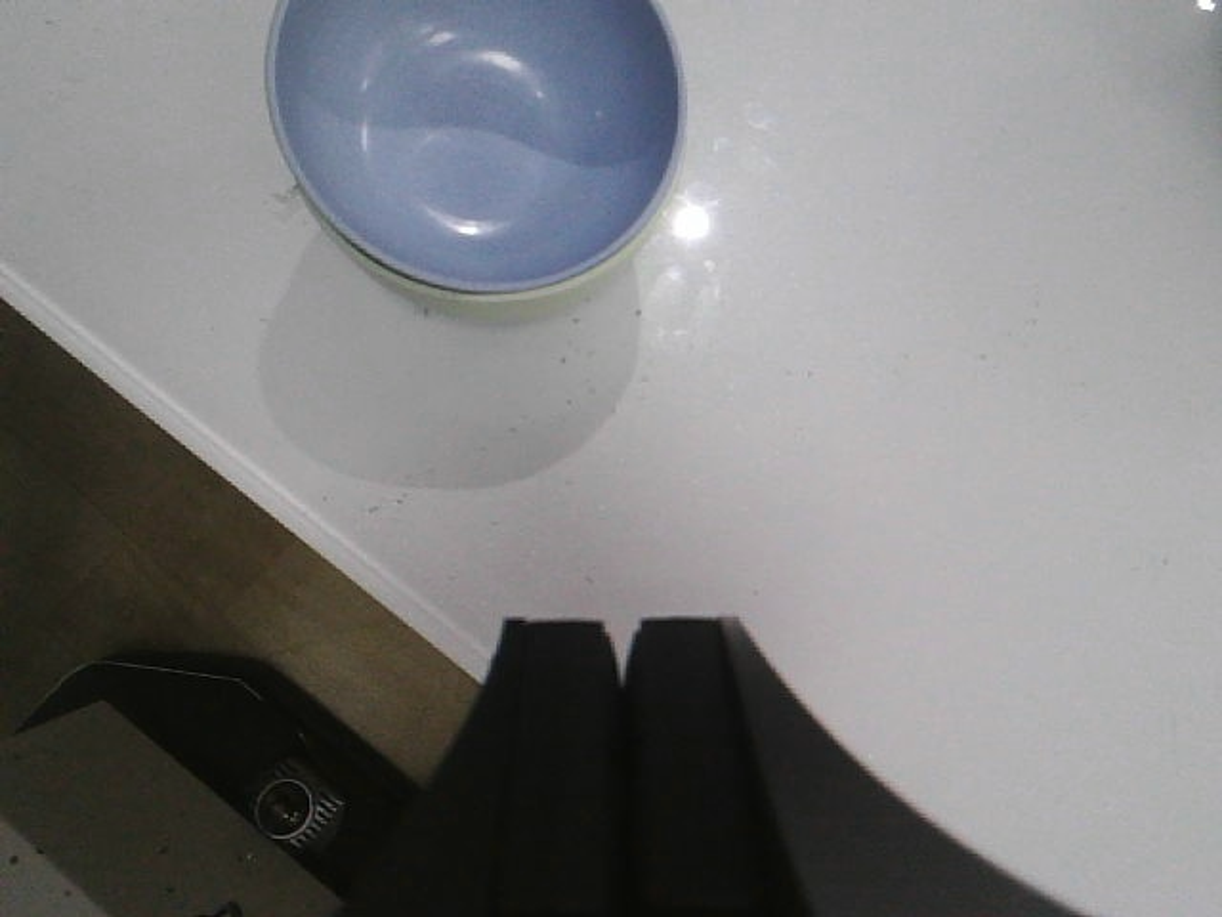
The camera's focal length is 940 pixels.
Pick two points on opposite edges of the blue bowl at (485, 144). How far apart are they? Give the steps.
Real size ≈ 13.0 cm
Edge pixels: (281, 147), (678, 147)
Size in pixels = 678 − 281 = 397 px
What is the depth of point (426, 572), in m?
0.330
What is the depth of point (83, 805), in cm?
69.6
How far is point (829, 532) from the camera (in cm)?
34.4
